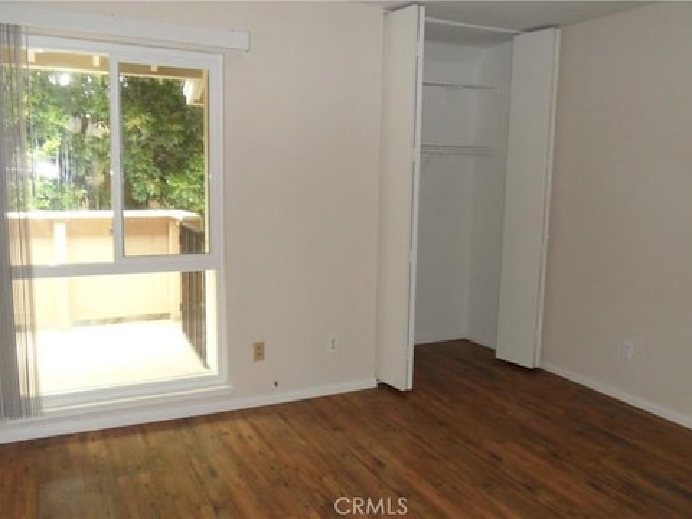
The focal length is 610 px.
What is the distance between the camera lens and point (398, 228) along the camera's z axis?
4.05 m

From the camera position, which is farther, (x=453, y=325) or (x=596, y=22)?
(x=453, y=325)

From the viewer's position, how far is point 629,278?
4.02 metres

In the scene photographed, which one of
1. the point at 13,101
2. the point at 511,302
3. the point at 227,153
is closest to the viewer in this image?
the point at 13,101

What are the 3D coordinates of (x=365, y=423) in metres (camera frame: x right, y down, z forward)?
(0.12, 0.98, 3.66)

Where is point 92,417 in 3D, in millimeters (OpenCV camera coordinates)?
(-1443, 899, 3459)

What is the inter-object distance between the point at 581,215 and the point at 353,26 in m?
2.04

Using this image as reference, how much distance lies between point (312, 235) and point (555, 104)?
202 cm

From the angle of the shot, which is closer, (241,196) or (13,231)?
(13,231)

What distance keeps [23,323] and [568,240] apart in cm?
356

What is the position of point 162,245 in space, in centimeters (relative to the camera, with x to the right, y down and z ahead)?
(-109, -8, 361)

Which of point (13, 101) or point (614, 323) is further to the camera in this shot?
point (614, 323)

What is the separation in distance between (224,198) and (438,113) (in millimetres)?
2371

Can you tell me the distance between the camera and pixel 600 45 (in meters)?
4.13

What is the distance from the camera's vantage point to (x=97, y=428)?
345 cm

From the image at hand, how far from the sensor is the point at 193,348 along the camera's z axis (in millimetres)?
3976

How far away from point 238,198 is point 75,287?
111 cm

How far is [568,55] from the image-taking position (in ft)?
14.3

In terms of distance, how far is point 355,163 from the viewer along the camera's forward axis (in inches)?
159

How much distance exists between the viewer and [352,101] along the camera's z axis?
13.0ft

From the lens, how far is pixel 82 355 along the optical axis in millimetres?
3931

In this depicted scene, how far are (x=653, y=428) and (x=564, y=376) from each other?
899 mm

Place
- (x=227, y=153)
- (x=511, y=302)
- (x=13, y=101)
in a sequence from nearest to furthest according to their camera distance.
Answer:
1. (x=13, y=101)
2. (x=227, y=153)
3. (x=511, y=302)
